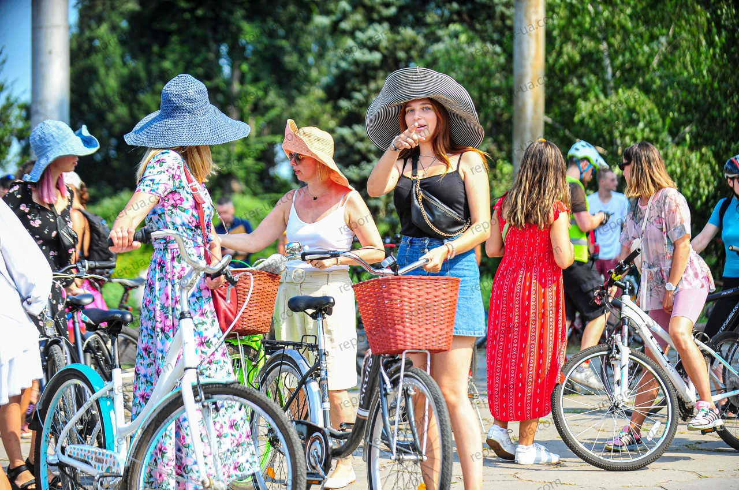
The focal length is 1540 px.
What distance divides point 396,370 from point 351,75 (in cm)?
2842

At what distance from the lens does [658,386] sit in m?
9.26

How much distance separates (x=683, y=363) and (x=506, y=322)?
4.00 ft

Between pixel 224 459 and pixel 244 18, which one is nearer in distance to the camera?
pixel 224 459

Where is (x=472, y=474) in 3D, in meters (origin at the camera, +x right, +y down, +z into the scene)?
(0.47, 1.04, 7.00)

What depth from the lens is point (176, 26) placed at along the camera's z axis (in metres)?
56.6

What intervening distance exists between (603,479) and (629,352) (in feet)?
2.87

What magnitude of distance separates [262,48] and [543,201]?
168 feet

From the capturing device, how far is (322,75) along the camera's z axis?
5578 centimetres

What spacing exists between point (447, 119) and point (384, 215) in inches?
975

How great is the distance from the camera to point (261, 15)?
57.1 meters

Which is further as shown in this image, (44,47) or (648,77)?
(648,77)

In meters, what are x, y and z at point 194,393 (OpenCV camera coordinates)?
(-0.69, 0.59, 6.10)

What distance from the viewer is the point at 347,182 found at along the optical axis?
8.80m

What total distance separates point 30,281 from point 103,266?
322 cm

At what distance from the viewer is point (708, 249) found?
20.2 metres

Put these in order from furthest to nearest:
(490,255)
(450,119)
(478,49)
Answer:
(478,49)
(490,255)
(450,119)

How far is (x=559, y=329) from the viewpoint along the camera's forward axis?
29.3 ft

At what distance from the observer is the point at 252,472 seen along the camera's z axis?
267 inches

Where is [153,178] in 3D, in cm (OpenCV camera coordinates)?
(-95, -29, 676)

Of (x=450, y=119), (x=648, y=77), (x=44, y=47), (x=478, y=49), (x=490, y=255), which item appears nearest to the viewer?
(x=450, y=119)

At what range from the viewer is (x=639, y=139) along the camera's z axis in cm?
2187
